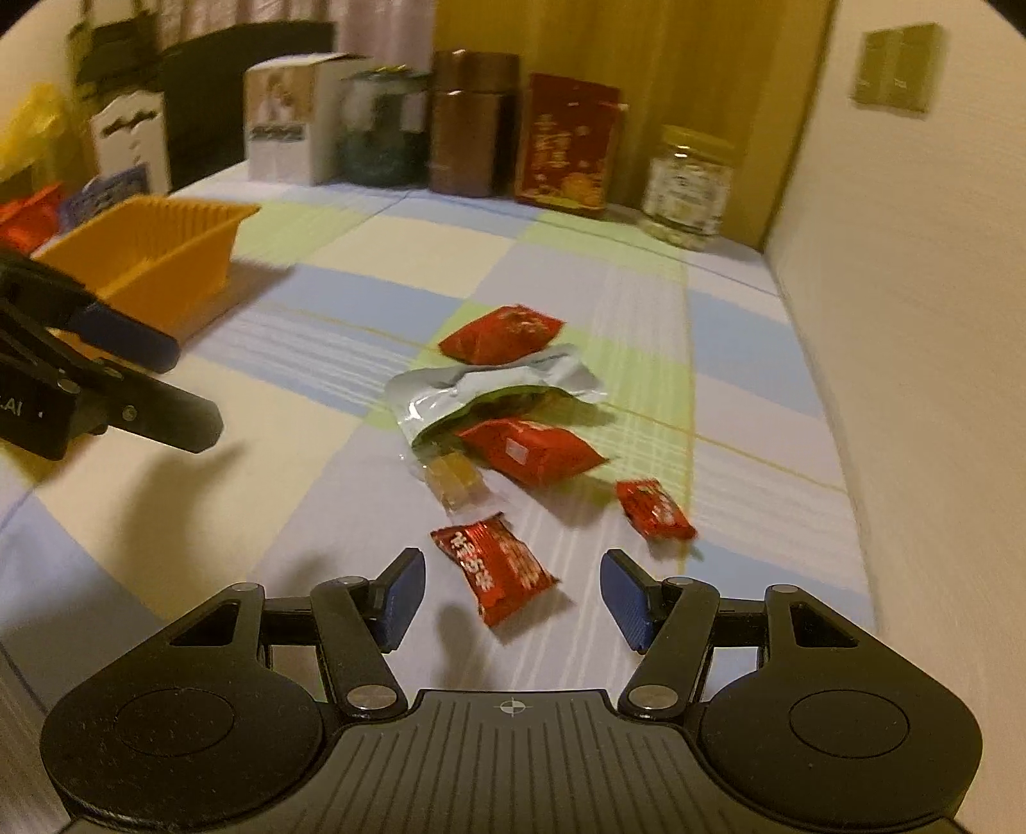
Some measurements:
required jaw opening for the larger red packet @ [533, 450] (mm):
29
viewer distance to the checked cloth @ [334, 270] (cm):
37.7
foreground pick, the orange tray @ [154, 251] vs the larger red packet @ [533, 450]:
larger red packet
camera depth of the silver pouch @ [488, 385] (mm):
245
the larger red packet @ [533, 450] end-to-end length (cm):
6.6
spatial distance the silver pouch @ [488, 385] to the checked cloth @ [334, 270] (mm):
228
